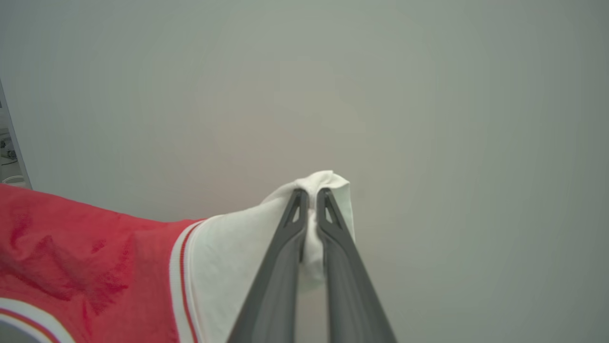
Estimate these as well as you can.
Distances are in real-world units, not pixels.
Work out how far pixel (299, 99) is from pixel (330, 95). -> About 3.8 cm.
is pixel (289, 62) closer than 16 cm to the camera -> No.
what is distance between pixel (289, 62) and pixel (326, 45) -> About 4.7 cm.
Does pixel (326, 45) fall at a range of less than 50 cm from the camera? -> Yes.
